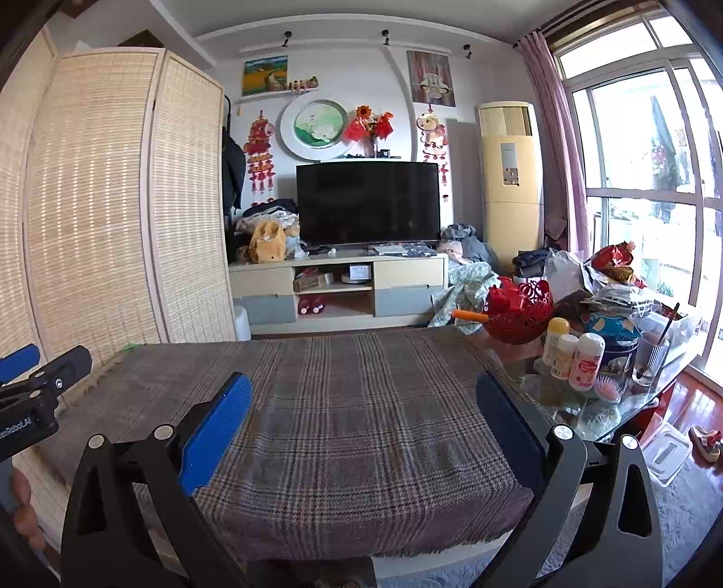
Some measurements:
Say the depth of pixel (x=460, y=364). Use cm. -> 55 centimetres.
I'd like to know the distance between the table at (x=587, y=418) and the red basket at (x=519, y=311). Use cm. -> 29 centimetres.
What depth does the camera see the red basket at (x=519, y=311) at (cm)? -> 56 centimetres.
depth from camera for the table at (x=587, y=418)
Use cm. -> 37 centimetres.
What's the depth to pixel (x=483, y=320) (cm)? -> 63 centimetres.
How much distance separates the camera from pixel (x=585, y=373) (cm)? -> 37 centimetres.
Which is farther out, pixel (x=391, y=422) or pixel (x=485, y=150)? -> Pixel (x=485, y=150).
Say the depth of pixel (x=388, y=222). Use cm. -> 201 centimetres.
